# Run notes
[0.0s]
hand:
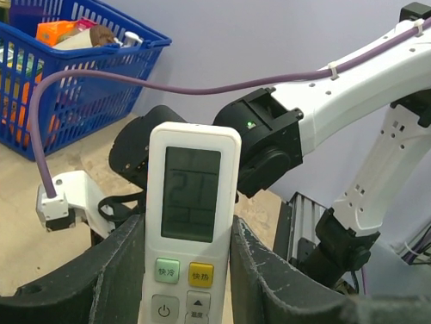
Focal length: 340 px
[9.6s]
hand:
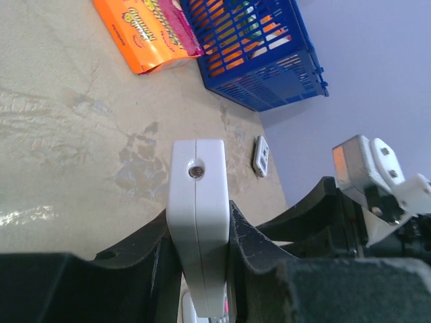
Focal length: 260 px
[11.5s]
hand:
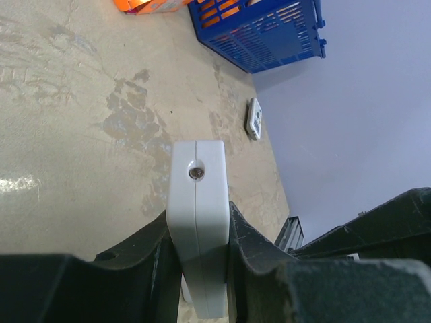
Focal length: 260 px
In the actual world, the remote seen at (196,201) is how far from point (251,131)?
Between the remote seen at (196,201) and point (251,131), the distance is 51.9 centimetres.
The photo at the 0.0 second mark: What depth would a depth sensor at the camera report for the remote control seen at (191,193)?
The range from the camera to the remote control seen at (191,193) is 13.1 centimetres.
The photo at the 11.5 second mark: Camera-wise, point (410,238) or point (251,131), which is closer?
Weighing point (410,238) against point (251,131) for camera distance, the nearer is point (410,238).
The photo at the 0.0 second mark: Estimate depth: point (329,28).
The distance from the camera to point (329,28) is 70.6 centimetres.
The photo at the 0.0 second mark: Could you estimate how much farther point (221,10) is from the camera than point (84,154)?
The front-to-back separation from point (84,154) back to point (221,10) is 13.0 centimetres.
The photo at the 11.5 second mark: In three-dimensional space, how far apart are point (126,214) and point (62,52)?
Measured point to point, point (126,214) and point (62,52) are 14.4 centimetres apart.
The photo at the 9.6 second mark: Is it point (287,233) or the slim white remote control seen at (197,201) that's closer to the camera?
From the camera's viewpoint, the closer of point (287,233) and the slim white remote control seen at (197,201) is the slim white remote control seen at (197,201).
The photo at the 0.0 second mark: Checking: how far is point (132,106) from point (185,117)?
The segment joining point (132,106) and point (185,117) has a length of 13.8 centimetres.
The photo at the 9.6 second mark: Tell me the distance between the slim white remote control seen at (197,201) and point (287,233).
Point (287,233) lies at a distance from the slim white remote control seen at (197,201) of about 22.0 centimetres.
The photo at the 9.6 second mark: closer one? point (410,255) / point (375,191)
From the camera's viewpoint, the closer of point (410,255) and point (375,191) is point (375,191).
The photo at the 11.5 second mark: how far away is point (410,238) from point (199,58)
Taking depth into account, point (199,58) and point (410,238) are 42.4 centimetres apart.
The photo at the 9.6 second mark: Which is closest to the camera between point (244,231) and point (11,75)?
Measured from the camera, the closer of point (244,231) and point (11,75) is point (244,231).
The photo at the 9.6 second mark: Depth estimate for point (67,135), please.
Point (67,135) lies at roughly 22.8 centimetres from the camera.
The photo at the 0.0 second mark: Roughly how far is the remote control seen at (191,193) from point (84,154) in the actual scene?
The actual distance between the remote control seen at (191,193) and point (84,154) is close to 54.4 centimetres.
